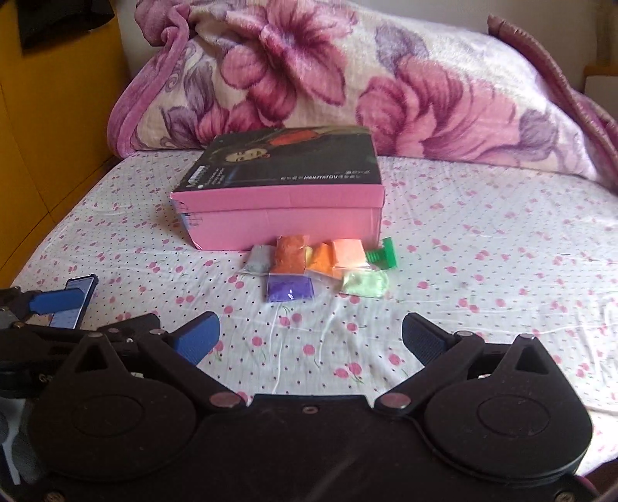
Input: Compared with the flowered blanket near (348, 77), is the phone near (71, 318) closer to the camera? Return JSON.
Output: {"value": true}
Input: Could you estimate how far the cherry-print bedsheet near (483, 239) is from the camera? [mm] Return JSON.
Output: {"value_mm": 387}
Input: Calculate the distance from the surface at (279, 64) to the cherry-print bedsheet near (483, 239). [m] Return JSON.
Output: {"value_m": 0.543}
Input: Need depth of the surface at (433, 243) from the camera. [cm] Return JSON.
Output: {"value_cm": 39.3}
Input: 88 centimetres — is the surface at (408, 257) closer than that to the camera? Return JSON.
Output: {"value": true}
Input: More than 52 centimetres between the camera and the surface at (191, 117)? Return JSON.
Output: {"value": true}
